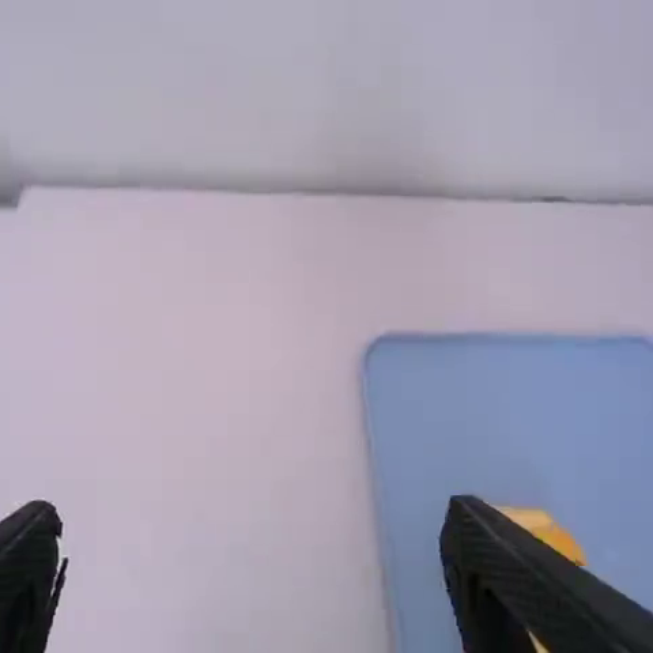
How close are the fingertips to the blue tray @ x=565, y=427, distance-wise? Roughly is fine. That's about 40 centimeters.
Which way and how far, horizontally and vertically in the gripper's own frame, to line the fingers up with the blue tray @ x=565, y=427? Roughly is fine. Move 24 centimeters right and 17 centimeters down.
